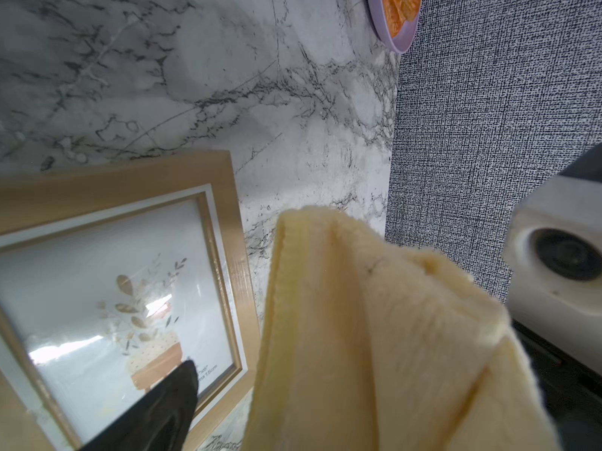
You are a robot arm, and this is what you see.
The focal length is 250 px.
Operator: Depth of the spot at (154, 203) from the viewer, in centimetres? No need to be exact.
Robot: Around 14 cm.
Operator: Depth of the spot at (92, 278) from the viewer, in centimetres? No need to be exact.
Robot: Around 13 cm.
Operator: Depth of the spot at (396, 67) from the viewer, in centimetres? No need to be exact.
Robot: Around 43 cm.
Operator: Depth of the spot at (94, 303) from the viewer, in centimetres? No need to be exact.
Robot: Around 13 cm.
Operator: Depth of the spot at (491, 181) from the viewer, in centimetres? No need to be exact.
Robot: Around 45 cm.
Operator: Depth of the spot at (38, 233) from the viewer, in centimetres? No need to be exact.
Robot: Around 11 cm.
